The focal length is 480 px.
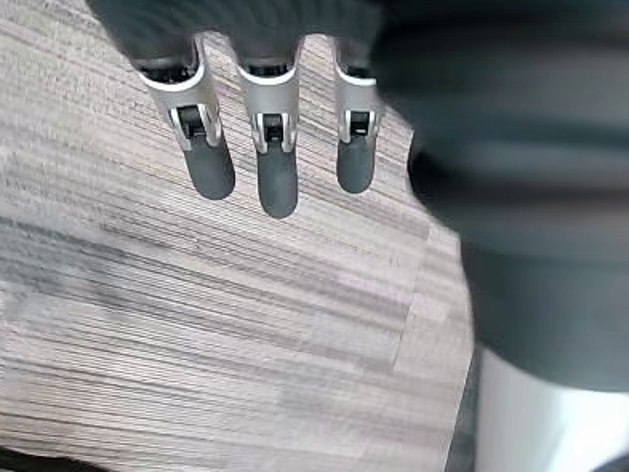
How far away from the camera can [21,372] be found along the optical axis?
19.84 inches

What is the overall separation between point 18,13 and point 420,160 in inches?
22.04

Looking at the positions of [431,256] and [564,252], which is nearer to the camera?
[564,252]

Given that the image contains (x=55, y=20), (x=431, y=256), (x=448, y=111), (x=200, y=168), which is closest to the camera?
(x=448, y=111)

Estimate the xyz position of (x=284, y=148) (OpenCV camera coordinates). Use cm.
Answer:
(-1.0, -2.9, 16.5)

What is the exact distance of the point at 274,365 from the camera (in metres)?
0.62

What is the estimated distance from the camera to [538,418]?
0.242 ft

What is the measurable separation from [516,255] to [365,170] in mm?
134

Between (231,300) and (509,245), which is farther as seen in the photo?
(231,300)

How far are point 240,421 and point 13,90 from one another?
447mm

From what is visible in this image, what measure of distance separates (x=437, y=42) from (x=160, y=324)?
1.809 feet

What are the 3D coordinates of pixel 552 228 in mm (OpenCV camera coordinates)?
(30, -1, 62)

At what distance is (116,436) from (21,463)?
94 mm

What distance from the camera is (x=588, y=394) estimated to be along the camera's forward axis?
0.07 metres

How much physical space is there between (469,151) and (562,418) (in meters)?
0.04

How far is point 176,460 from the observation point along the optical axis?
57.0 cm

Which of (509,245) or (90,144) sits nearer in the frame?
(509,245)

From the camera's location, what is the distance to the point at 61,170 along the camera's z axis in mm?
517

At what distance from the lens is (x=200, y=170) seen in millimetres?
162

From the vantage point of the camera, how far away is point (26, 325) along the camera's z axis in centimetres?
50.5

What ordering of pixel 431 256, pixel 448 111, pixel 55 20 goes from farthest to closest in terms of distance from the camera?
1. pixel 431 256
2. pixel 55 20
3. pixel 448 111

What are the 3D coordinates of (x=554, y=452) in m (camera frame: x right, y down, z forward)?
(0.037, 0.034, 0.073)

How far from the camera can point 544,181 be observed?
6.1 cm
